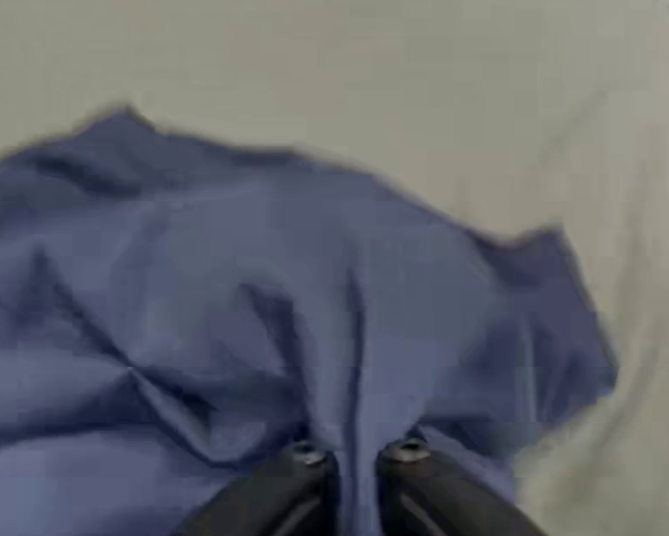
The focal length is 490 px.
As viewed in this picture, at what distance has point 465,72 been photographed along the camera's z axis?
0.968 feet

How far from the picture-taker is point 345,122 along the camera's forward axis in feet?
0.856

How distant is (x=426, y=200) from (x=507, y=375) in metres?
0.115

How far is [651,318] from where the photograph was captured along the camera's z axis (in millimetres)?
210

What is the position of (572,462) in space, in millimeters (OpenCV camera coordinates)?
(91, 78, 170)

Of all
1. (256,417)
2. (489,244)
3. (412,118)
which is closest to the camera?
(256,417)

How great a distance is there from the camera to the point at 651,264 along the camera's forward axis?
0.744 ft

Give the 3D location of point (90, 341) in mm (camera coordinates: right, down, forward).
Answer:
(-75, 24, 141)

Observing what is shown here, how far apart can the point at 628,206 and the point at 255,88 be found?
8.98 inches

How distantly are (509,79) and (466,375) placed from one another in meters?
0.235

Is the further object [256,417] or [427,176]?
[427,176]

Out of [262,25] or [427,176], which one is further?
[262,25]

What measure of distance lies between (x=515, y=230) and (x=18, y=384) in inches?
8.60

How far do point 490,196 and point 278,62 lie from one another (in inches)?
6.04

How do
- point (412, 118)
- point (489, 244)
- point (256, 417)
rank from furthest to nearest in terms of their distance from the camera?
point (412, 118) → point (489, 244) → point (256, 417)

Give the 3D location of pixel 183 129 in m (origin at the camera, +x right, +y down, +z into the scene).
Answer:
(-0.082, -0.073, 0.249)

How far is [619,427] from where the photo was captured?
18.0 cm

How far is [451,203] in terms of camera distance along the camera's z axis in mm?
237

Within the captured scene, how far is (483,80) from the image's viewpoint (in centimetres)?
29.3

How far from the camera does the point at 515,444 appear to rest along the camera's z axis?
14.0cm

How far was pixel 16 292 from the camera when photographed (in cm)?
14.1

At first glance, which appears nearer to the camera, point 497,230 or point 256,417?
point 256,417

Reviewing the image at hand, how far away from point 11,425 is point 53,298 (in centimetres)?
4.3
